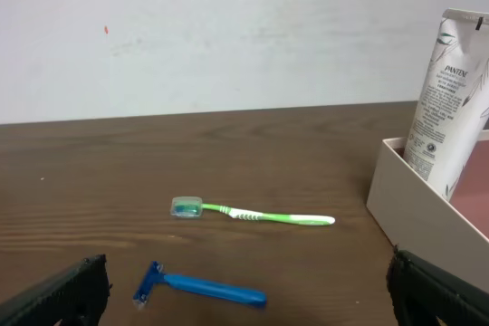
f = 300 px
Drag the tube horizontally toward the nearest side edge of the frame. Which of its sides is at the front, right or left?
right
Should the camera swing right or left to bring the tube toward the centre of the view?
right
